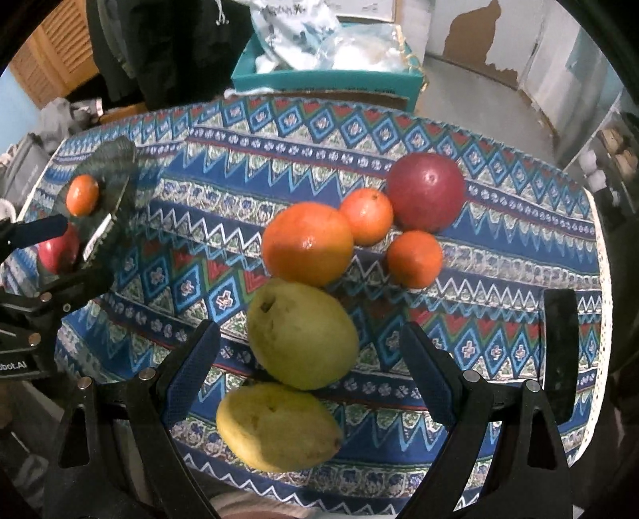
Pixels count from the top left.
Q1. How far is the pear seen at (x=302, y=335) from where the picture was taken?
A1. Approximately 121 mm.

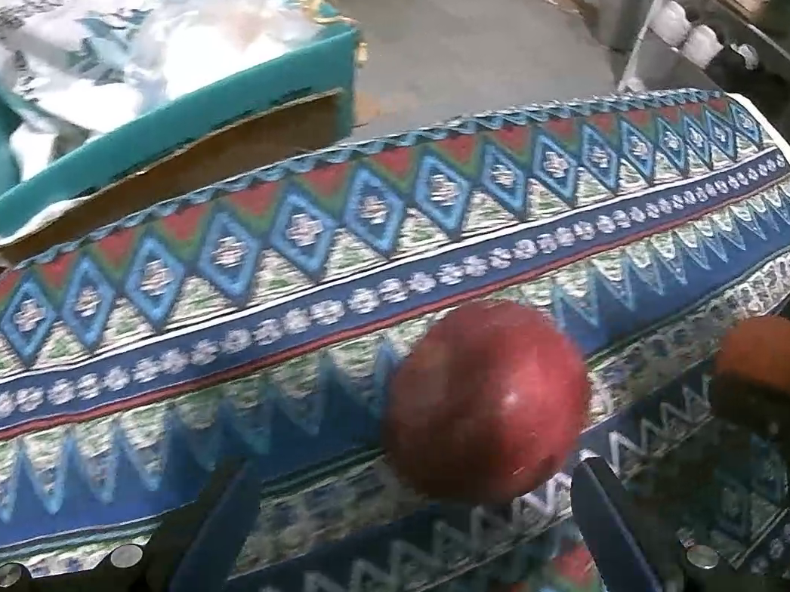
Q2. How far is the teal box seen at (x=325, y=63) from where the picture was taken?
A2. Approximately 334 mm.

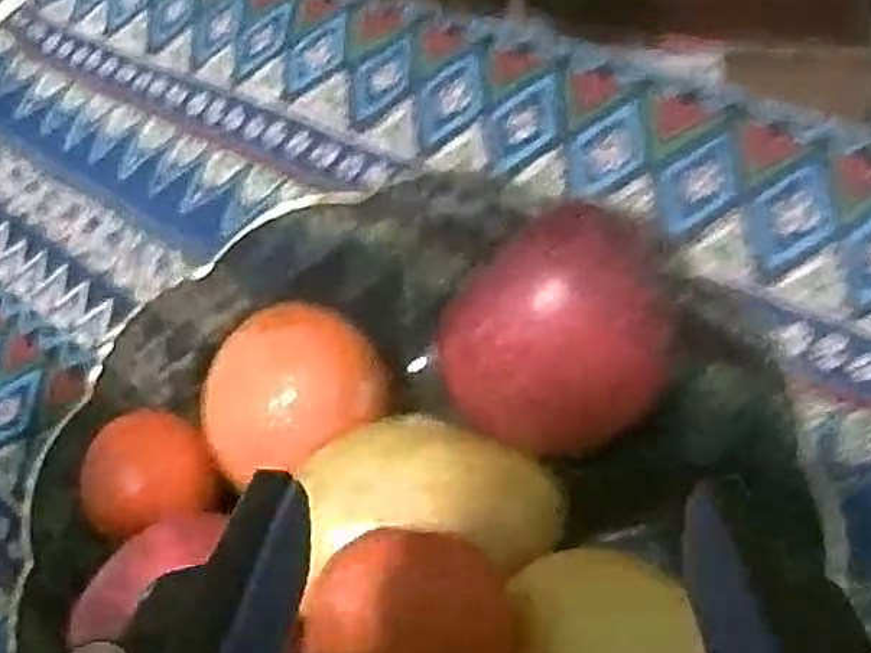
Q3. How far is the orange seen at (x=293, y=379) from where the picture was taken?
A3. Approximately 262 mm.

